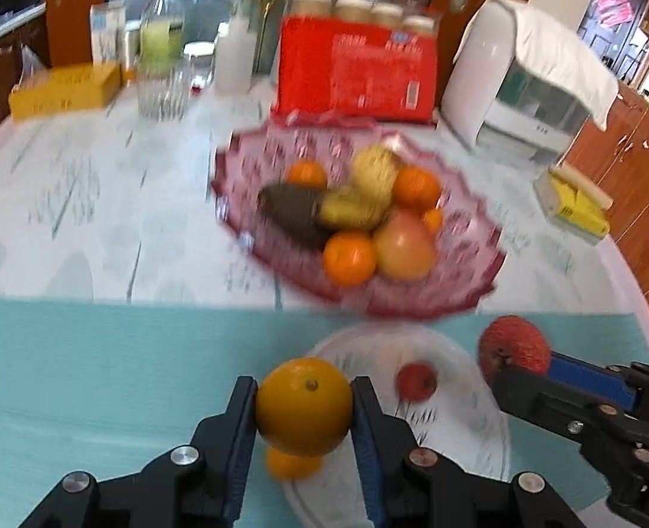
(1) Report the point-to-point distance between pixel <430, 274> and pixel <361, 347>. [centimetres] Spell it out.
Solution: Ten centimetres
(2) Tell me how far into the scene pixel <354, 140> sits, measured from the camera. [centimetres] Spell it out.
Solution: Forty-one centimetres
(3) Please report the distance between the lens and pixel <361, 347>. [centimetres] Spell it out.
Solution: Thirty centimetres
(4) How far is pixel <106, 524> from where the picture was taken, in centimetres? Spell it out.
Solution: Five centimetres
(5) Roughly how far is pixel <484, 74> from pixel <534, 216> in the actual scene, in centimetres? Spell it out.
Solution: Twenty-five centimetres
